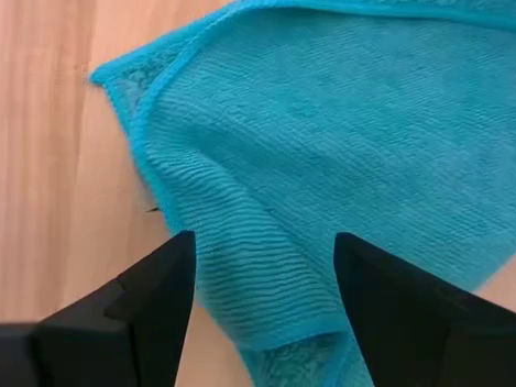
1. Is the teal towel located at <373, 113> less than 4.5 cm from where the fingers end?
nope
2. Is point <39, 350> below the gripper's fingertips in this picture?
yep
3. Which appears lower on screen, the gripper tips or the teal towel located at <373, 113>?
the gripper tips
